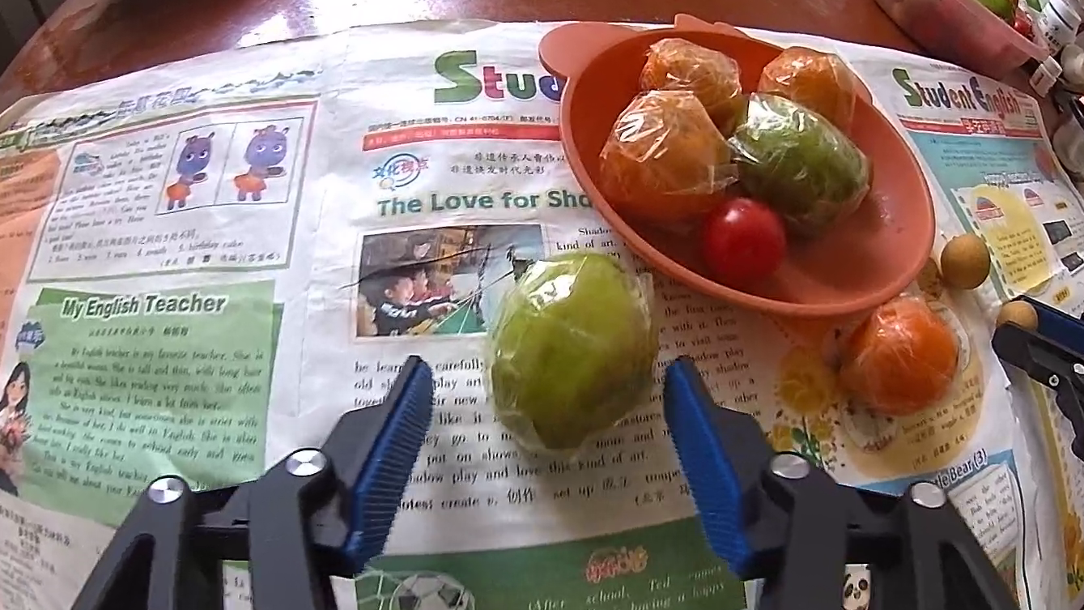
Is the plastic-wrapped green fruit at [575, 336] narrower than a width of 0.62 inches? True or false?
False.
left or right: which way must the red tomato at [746, 241] shift to be centred horizontally in the frame?
Left.
Which is it in the photo: is the plastic-wrapped green fruit at [575, 336] to the left or to the right of the orange plate at [867, 259]?
Left.
